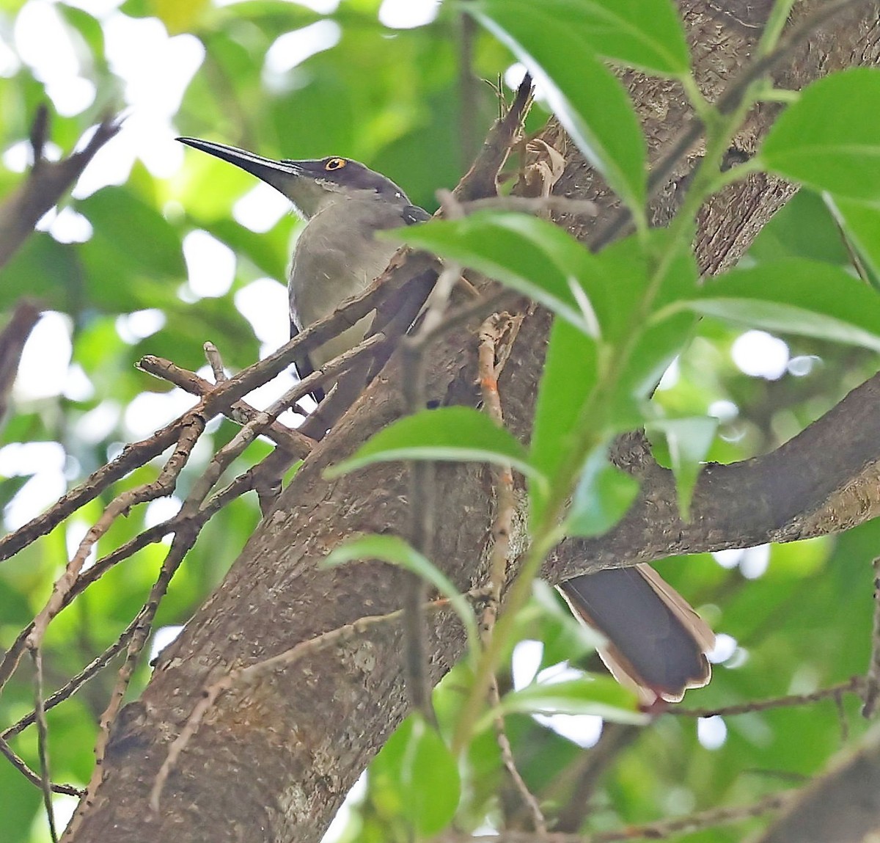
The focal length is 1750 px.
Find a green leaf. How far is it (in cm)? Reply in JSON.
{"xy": [518, 257], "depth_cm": 53.1}
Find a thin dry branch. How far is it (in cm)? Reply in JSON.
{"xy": [502, 542], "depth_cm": 56.8}
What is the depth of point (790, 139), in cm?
53.4
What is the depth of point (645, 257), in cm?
53.5
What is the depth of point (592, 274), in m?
0.53
